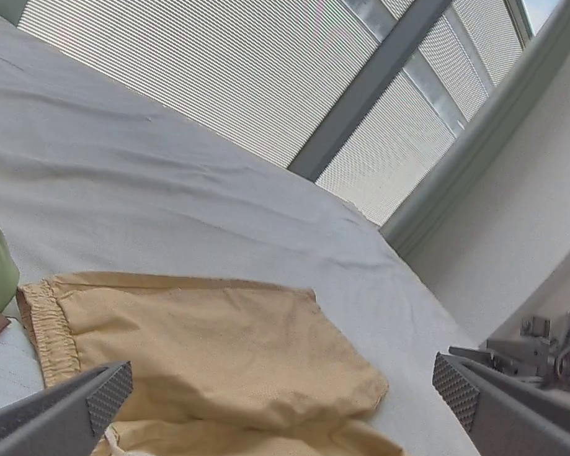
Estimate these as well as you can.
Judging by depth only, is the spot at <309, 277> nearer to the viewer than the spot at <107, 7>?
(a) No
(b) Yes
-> (b)
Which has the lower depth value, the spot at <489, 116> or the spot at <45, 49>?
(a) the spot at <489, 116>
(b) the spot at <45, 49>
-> (b)
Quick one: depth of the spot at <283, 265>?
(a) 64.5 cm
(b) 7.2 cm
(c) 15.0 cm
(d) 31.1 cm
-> (a)
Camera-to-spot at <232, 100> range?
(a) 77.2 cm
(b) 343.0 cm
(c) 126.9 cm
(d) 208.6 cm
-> (c)
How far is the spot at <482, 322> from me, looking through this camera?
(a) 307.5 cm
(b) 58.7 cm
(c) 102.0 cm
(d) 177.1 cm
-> (d)
